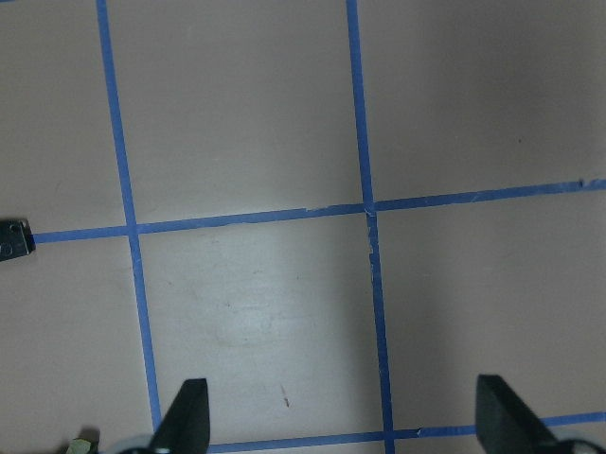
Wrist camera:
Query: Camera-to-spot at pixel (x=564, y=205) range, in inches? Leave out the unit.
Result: 16.9
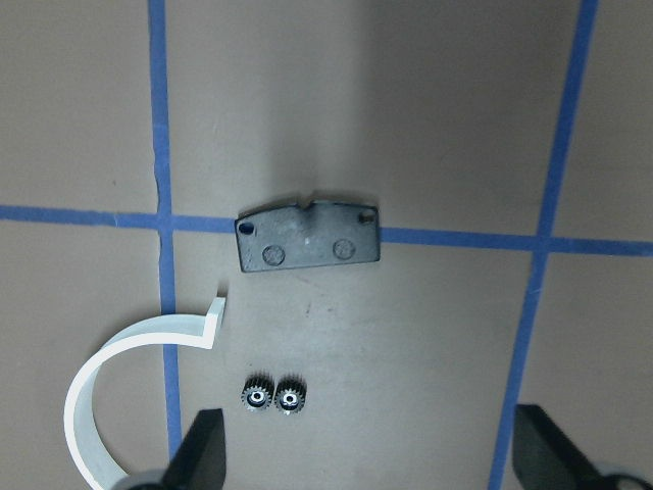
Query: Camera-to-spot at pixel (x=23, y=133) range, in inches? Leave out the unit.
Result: 11.3
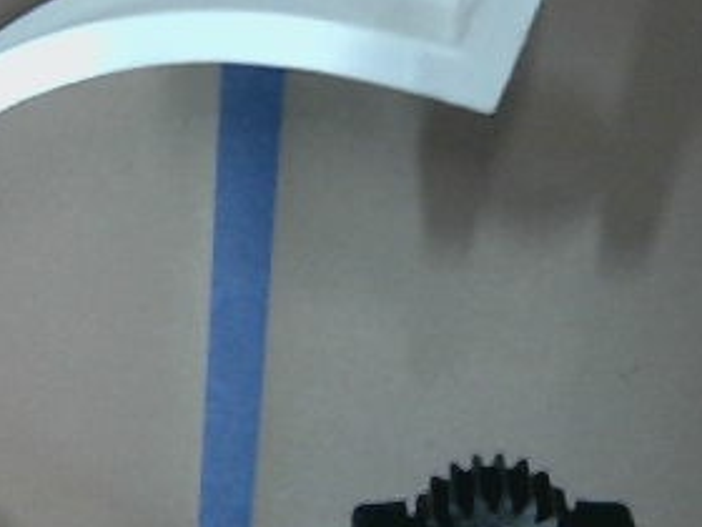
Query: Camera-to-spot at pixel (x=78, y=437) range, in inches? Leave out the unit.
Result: 8.7
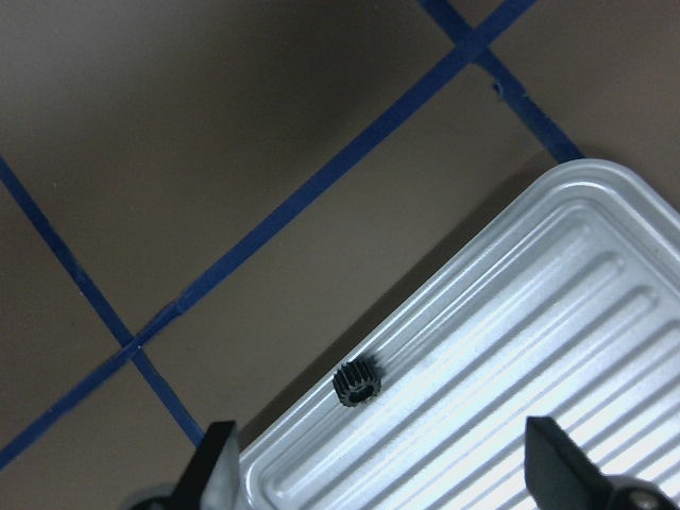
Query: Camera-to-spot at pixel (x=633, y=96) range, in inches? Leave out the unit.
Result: 8.3
